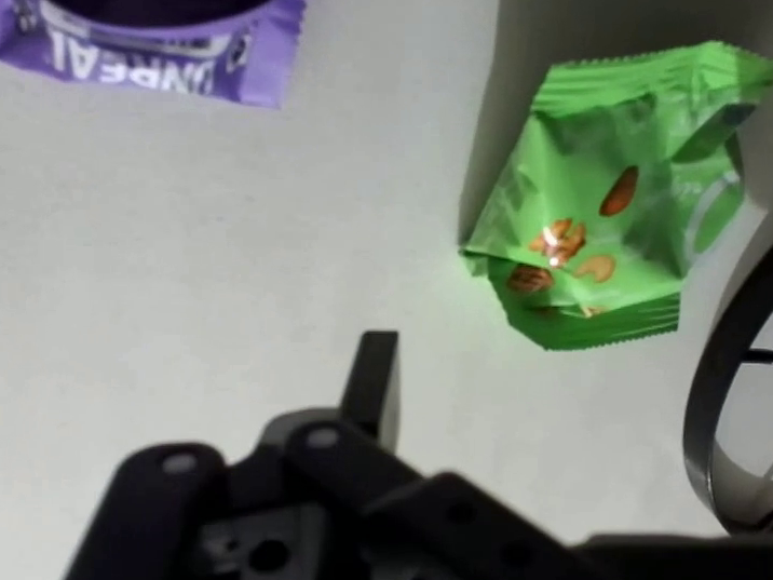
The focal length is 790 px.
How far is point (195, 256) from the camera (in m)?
0.18
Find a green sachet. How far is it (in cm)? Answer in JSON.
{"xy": [616, 194], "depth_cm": 18.5}
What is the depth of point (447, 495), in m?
0.09
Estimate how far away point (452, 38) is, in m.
0.18
